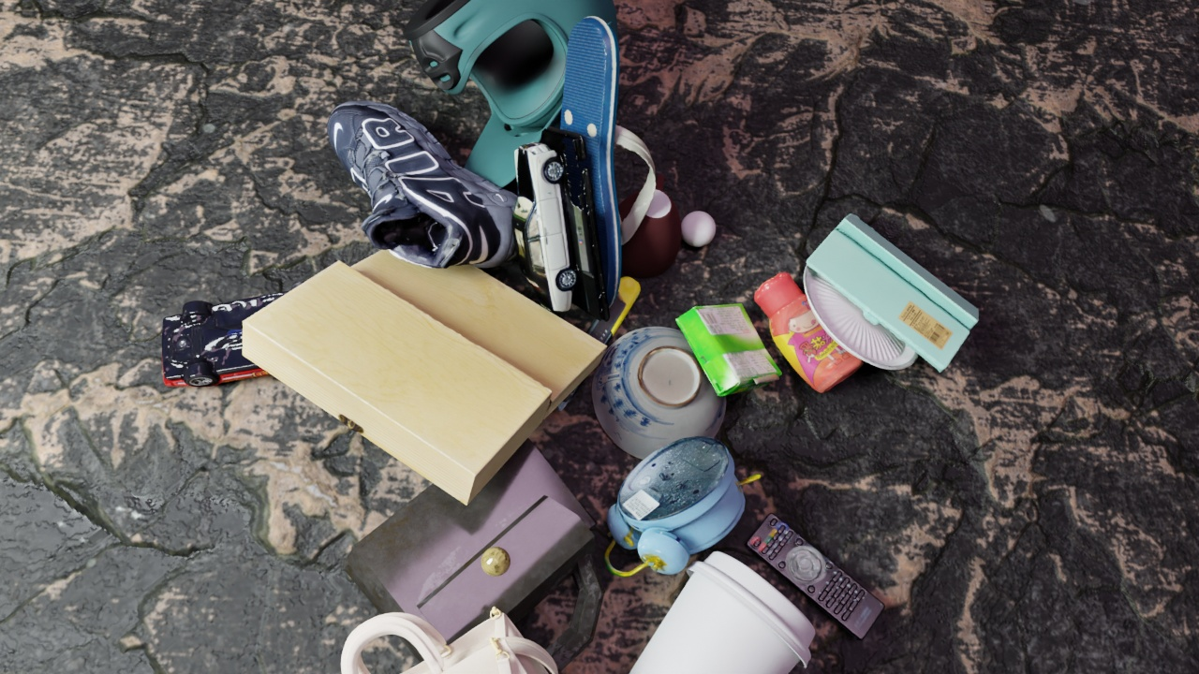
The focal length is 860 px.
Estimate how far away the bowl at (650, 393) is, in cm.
88.7
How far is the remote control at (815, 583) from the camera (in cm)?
85.0
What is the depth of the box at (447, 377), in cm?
81.4
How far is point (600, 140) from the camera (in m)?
0.853
